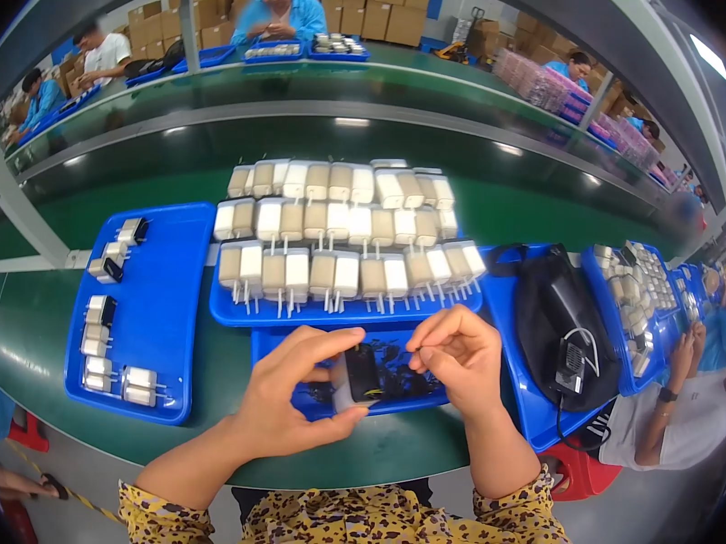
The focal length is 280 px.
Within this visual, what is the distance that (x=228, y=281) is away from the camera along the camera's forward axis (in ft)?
0.858

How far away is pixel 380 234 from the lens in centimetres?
28.4

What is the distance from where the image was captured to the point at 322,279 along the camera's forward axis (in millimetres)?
267

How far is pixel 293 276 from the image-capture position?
26.5cm

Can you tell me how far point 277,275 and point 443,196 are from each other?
21.1 cm

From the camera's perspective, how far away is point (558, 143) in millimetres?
1330

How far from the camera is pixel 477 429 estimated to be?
0.761 feet

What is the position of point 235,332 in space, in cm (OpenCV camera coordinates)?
(-16.0, 7.6, 31.9)

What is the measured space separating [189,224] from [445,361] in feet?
1.319

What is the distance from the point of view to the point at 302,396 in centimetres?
29.9

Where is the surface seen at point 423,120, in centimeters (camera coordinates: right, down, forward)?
(38.0, -94.0, 152.2)

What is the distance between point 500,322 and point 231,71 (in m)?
1.288

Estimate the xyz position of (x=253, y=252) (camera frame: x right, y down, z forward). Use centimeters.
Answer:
(-11.2, -2.1, 27.1)

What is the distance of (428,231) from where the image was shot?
0.938 feet

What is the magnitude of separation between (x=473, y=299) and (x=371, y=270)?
144mm

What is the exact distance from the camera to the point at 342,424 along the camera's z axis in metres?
0.182
